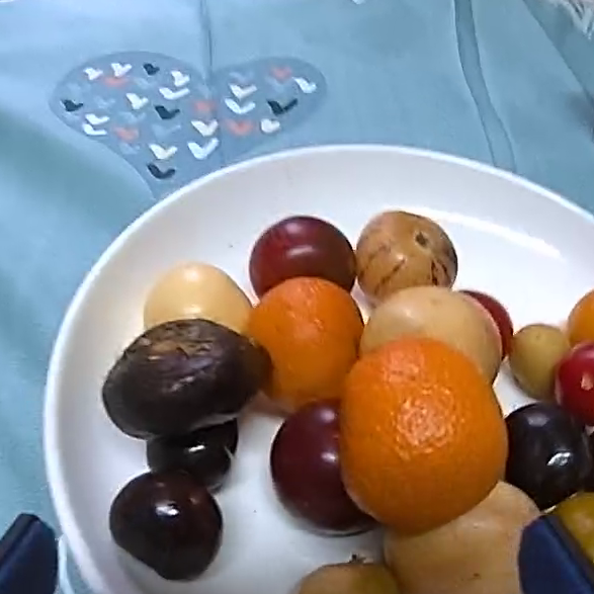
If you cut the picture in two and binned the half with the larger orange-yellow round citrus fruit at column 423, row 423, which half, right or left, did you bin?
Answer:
right
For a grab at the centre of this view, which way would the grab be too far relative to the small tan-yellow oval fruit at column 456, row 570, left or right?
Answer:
left
